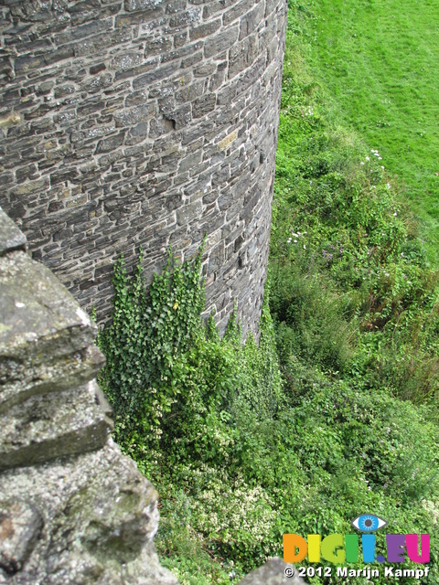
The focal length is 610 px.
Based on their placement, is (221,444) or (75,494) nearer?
(75,494)

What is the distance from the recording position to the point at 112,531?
251 cm

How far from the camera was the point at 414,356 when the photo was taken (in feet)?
32.8

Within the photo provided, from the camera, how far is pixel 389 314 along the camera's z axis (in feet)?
35.7

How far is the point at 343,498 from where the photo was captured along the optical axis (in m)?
6.81

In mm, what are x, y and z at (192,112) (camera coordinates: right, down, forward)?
(-228, -1521, 5125)

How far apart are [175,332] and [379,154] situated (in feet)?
33.1

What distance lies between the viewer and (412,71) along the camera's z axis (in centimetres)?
1694

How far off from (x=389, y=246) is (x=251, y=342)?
17.6 ft

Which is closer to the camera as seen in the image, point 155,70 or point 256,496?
point 155,70

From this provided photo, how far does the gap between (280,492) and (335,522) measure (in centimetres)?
64

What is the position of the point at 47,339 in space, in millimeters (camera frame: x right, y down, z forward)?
(-718, 196, 2523)

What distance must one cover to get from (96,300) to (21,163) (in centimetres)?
145

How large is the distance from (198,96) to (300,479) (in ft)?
14.4

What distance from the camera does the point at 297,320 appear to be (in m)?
9.90

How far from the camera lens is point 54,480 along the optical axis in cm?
259

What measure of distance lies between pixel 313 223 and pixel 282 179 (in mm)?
1425

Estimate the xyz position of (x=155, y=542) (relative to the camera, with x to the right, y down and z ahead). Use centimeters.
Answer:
(-55, 216, 524)

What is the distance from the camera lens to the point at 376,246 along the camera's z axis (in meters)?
12.0

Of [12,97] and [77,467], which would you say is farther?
[12,97]

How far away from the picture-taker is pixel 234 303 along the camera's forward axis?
279 inches

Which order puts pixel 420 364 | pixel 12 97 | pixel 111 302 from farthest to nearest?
pixel 420 364 > pixel 111 302 > pixel 12 97

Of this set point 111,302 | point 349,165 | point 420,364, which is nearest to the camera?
point 111,302
